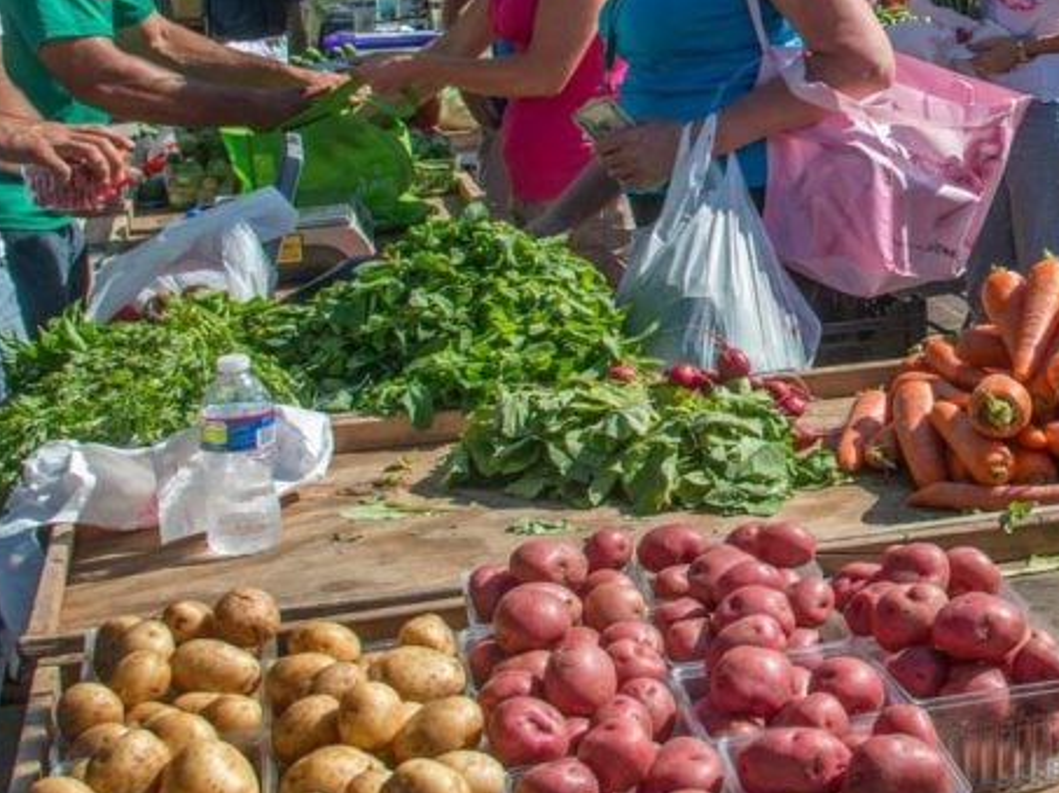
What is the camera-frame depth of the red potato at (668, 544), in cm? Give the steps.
Opposite edges: (635, 555), (708, 535)
Physical size across the view: about 10.6 cm
Size in pixels = sqrt((708 - 635)^2 + (555 - 535)^2) = 76 px
Focal length: about 2090 px
Distance from the camera = focal length * physical size / size in pixels = 2090 * 10.6 / 76 = 291.5 cm
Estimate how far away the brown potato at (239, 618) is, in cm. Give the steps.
Opposite edges: (207, 623), (281, 623)
Physical size across the view: about 9.6 cm
Size in pixels = 281 - 207 = 74 px
Distance from the camera = focal length * physical size / size in pixels = 2090 * 9.6 / 74 = 271.1 cm
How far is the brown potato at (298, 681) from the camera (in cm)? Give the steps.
Opposite edges: (265, 699), (337, 659)
Physical size across the view: about 10.1 cm
Size in pixels = sqrt((337 - 265)^2 + (699 - 659)^2) = 82 px
Distance from the camera = focal length * physical size / size in pixels = 2090 * 10.1 / 82 = 257.4 cm
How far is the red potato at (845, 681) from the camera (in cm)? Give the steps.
Opposite edges: (819, 660), (887, 702)
Physical size across the view: about 9.3 cm
Size in pixels = sqrt((887 - 819)^2 + (702 - 660)^2) = 80 px
Distance from the camera = focal length * physical size / size in pixels = 2090 * 9.3 / 80 = 243.0 cm
